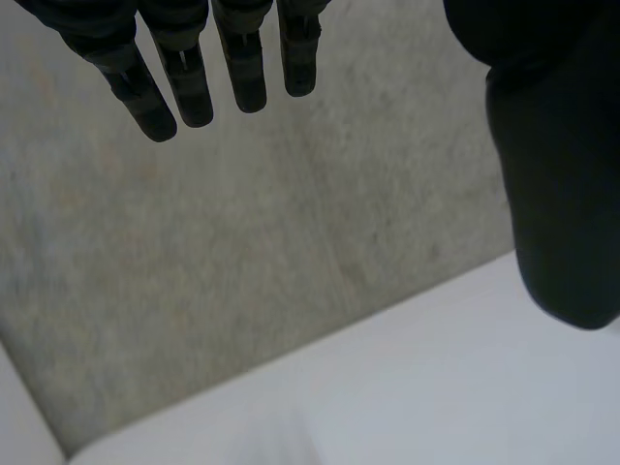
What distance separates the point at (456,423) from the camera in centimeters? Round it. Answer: The camera is 44 cm from the point at (456,423).
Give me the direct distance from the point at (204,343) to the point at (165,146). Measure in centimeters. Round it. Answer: That's roughly 36 cm.
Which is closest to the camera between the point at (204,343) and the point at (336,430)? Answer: The point at (336,430).
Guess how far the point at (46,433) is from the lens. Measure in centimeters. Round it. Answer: Maybe 62 cm.
